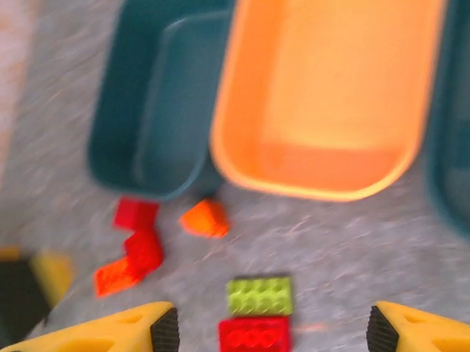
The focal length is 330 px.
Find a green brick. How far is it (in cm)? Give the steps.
Position in the image: (260, 295)
Edge pixels: (259, 278), (261, 315)
Span in the image = sqrt((261 - 259)**2 + (315 - 278)**2) = 37 px
Actual span ~ 3.4 cm
Distance from the camera = focal length * actual span / span in the image = 330 * 3.4 / 37 = 30.3 cm
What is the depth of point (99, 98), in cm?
35.7
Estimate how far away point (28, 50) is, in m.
0.566
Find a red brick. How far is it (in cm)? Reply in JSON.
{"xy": [254, 338], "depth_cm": 28.8}
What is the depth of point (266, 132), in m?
0.330
